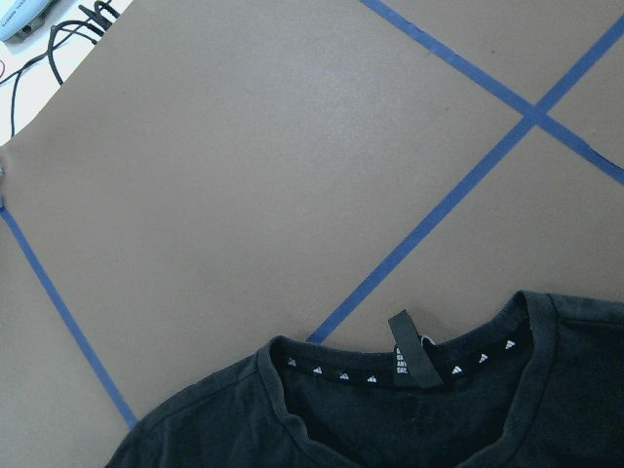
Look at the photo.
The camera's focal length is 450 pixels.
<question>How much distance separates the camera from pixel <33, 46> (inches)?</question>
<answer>27.5 in.</answer>
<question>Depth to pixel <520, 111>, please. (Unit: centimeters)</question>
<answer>32.7 cm.</answer>
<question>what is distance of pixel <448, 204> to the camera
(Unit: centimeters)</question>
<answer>33.0 cm.</answer>
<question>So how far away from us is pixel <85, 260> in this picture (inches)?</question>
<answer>17.0 in.</answer>
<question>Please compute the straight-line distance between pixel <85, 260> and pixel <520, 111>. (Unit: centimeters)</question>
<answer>40.0 cm.</answer>
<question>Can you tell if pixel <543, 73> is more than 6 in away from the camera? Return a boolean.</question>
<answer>True</answer>
